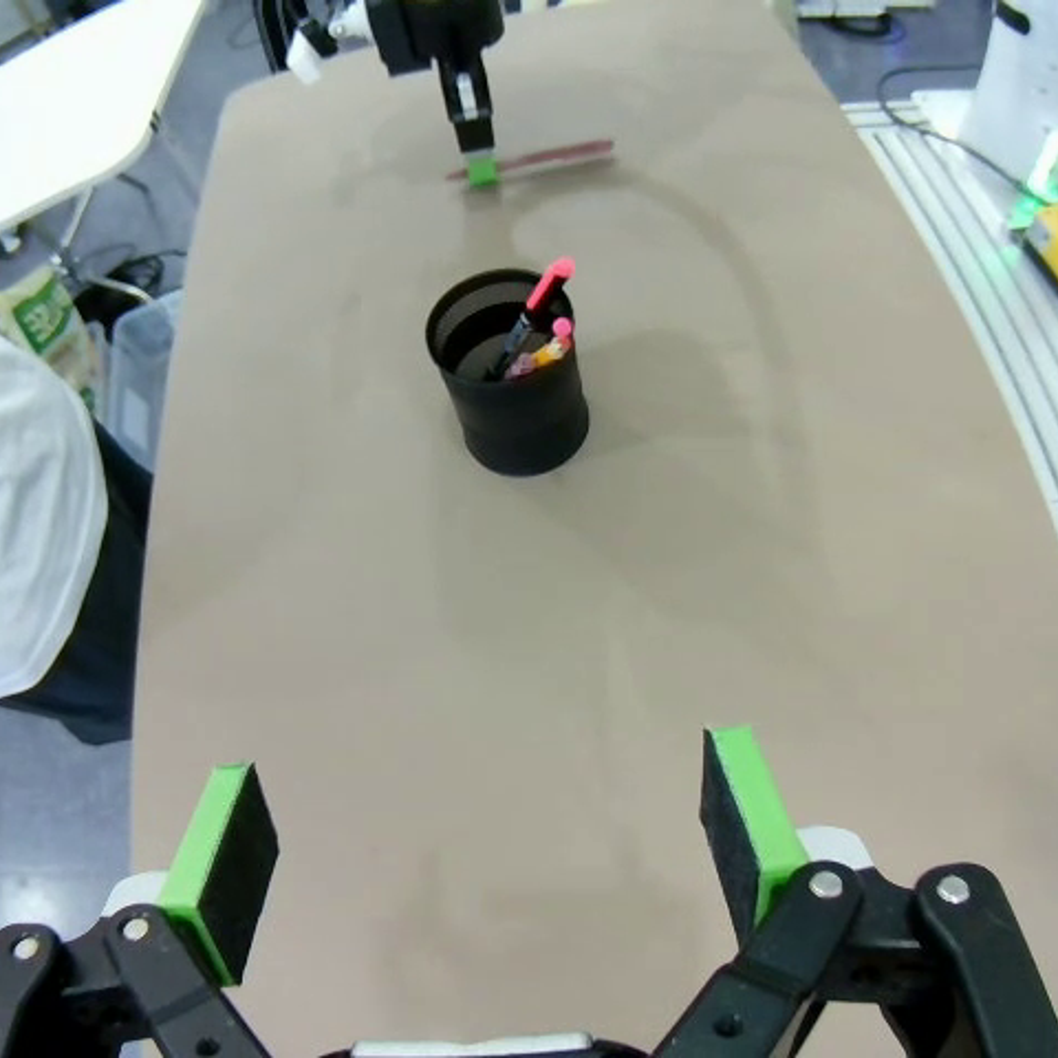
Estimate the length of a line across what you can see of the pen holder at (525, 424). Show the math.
Physical size ≈ 12.2 cm
Edge pixels: (473, 279), (548, 467)
Size in the image = √((548 - 473)² + (467 - 279)²) = 202 px
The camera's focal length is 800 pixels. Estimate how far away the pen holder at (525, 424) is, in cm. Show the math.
Distance = focal length × physical size / size in the image = 800 × 12.2 / 202 = 48.3 cm
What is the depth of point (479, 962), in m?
0.39
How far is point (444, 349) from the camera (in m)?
0.45
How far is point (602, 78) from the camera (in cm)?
65.2
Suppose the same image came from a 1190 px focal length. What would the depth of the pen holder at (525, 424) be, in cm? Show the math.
Distance = focal length × physical size / size in the image = 1190 × 12.2 / 202 = 71.9 cm
